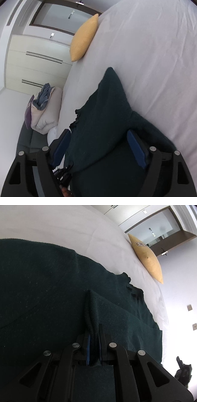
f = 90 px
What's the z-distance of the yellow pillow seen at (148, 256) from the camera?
Its depth is about 59.9 centimetres.

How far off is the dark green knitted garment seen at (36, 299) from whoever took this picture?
Estimated at 11.5 centimetres.

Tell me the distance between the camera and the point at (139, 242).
That's 64.1 centimetres.

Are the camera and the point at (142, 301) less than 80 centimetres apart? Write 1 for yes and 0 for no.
1

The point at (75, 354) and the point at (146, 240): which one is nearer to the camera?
It looks like the point at (75, 354) is nearer.

